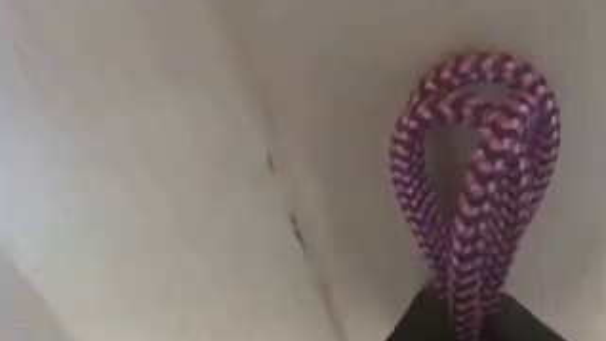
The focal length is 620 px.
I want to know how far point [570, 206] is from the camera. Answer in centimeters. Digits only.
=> 8.7
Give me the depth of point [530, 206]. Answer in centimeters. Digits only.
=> 8.5
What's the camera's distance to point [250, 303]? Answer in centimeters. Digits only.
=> 10.2
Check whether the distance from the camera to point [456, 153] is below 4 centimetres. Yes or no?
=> no
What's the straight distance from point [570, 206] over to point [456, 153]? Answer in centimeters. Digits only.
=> 2.0
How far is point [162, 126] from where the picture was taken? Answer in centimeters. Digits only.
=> 8.4
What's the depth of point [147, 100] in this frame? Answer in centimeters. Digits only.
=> 8.2
